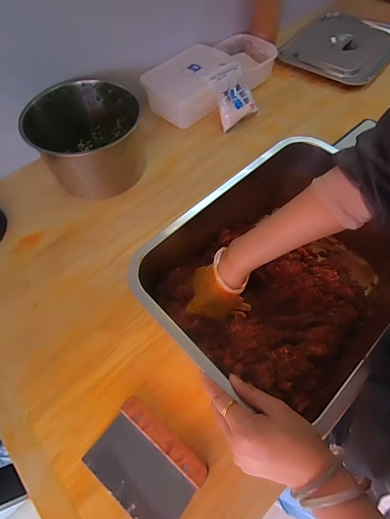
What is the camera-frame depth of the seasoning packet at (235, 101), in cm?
74.8
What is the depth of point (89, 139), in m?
0.582
